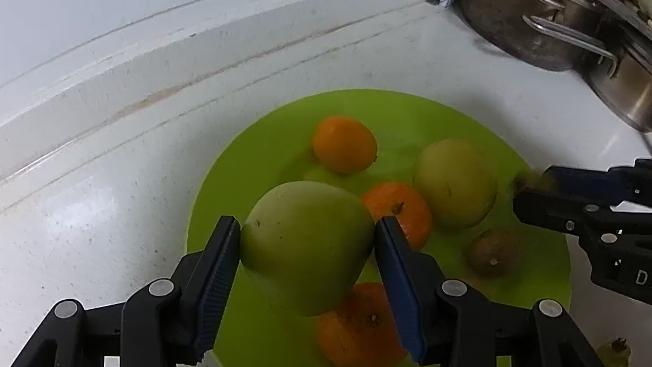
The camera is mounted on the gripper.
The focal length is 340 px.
The distance between the lens and the green plate is 4.9 inches.
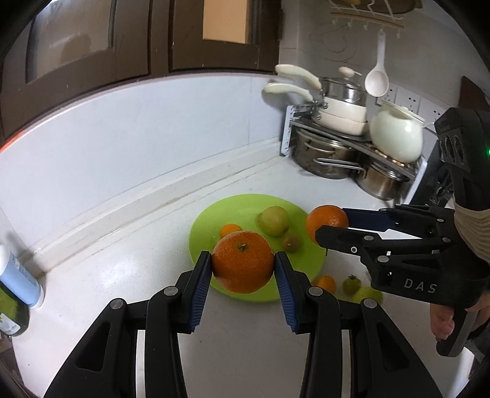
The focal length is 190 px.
The distance between the lens and the green plate is 14.2 inches.
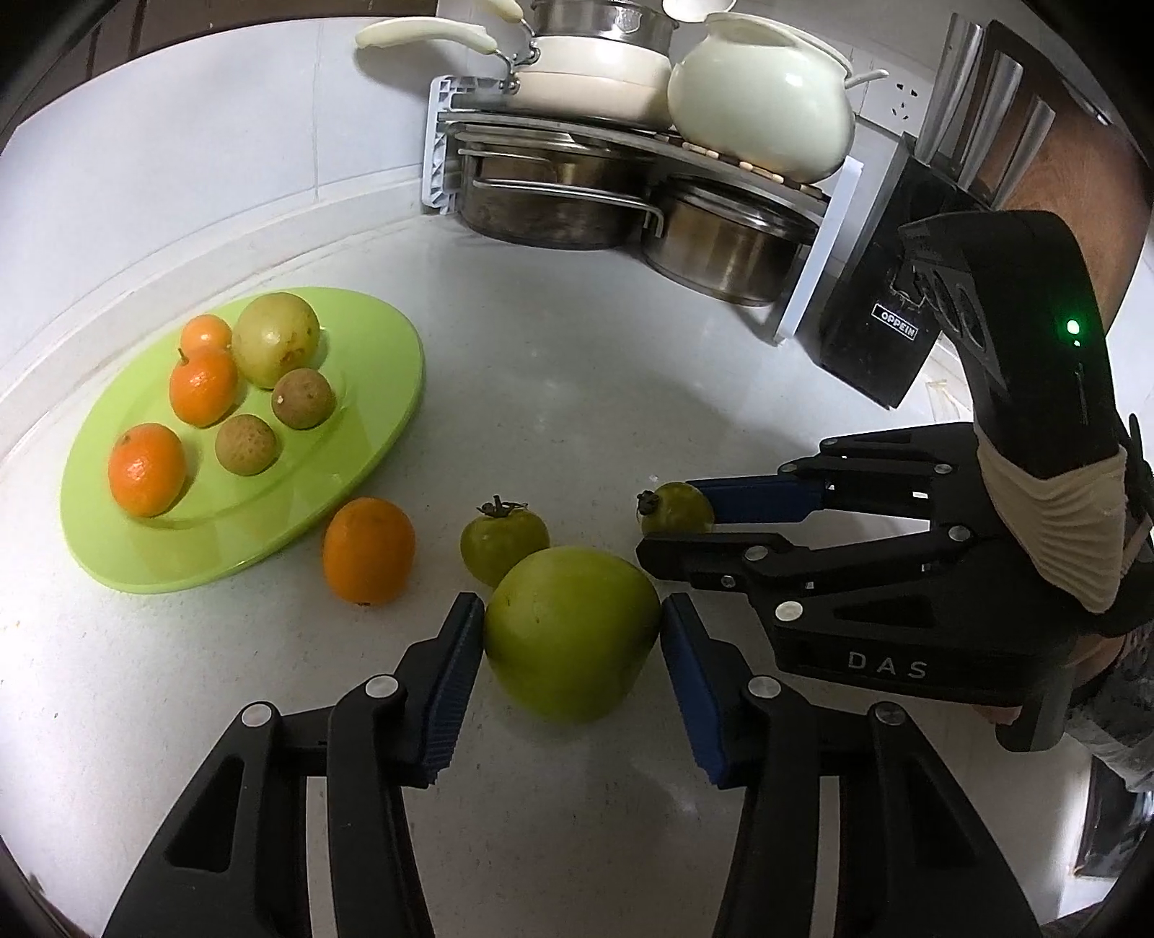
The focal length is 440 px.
The distance between the lens and the pot rack is 15.3 inches.
